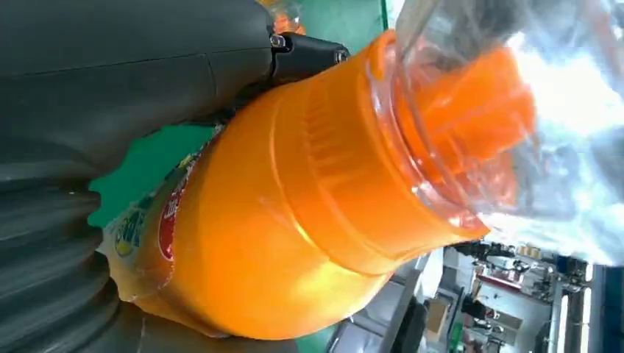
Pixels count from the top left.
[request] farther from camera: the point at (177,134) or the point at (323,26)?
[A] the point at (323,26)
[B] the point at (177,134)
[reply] A
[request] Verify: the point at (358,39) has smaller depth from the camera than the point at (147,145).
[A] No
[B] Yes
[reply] A
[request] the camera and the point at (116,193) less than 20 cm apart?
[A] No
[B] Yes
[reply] A
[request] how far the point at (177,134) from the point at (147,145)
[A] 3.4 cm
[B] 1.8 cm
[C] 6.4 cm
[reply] A
